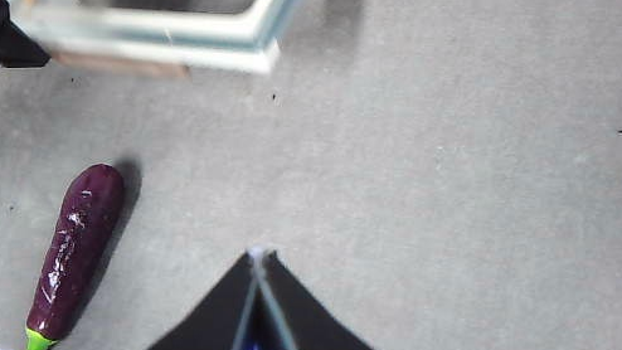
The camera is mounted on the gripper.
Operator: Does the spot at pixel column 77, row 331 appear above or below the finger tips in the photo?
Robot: below
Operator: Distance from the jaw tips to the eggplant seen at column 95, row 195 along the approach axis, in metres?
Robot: 0.309
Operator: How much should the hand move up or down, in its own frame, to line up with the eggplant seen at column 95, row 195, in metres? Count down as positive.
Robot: 0.128
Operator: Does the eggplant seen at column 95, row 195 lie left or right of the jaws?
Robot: left
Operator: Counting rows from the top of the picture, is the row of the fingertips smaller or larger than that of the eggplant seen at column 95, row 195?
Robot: larger
